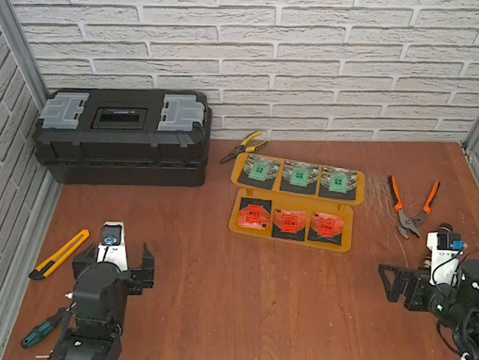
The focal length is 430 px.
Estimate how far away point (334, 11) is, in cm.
97.0
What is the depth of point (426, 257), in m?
0.993
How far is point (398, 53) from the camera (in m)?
1.058
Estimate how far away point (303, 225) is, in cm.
104.4
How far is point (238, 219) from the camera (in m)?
1.052
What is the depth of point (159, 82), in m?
1.122
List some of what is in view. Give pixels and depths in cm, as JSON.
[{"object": "yellow black small pliers", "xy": [248, 145], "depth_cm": 122.3}, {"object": "black plastic toolbox", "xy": [106, 137], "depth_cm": 100.7}, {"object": "orange handled groove pliers", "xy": [407, 225], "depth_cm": 104.4}, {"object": "yellow utility knife", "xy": [64, 252], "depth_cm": 98.8}]
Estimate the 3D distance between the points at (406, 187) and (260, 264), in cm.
44.5
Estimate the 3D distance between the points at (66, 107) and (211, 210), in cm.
43.5
